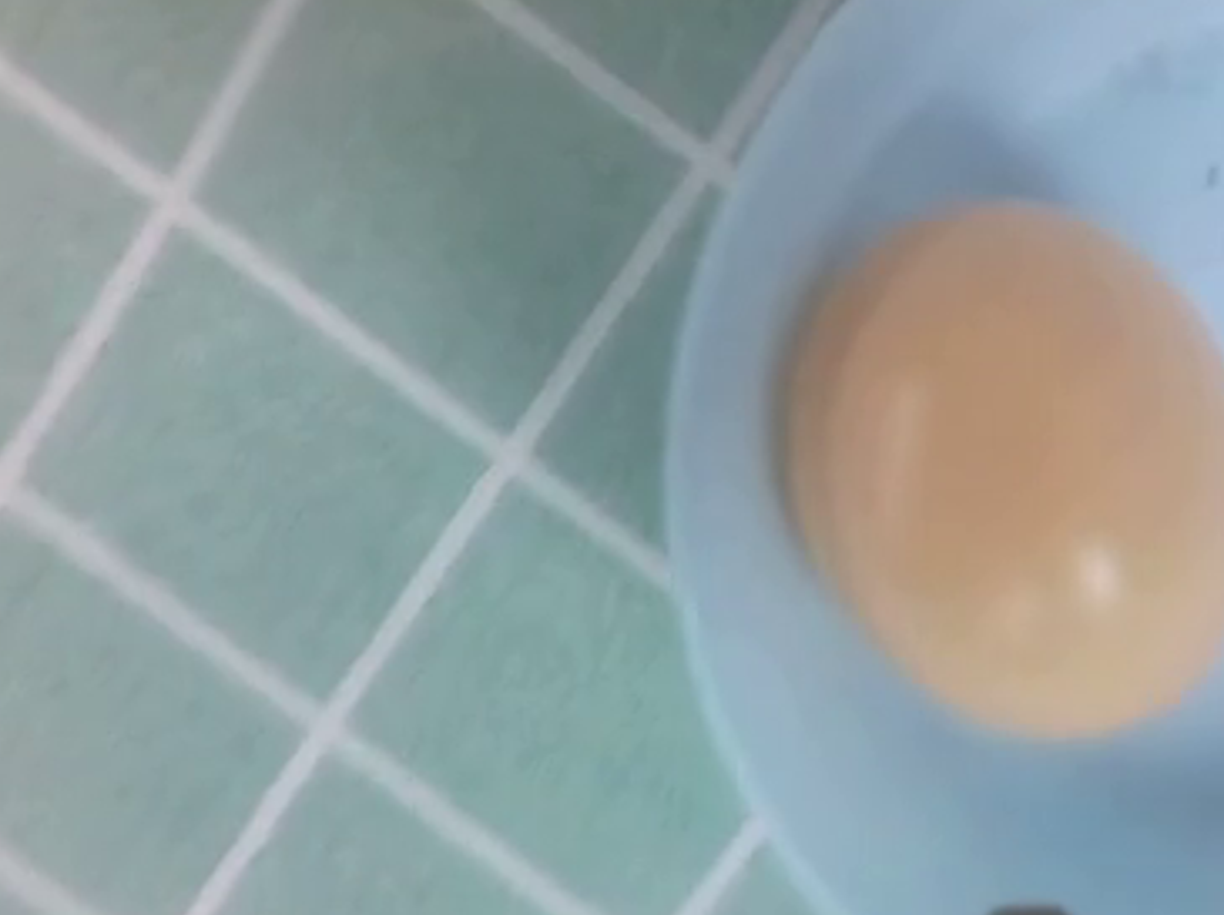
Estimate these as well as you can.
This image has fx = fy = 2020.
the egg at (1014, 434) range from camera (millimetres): 182
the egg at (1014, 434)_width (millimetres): 42
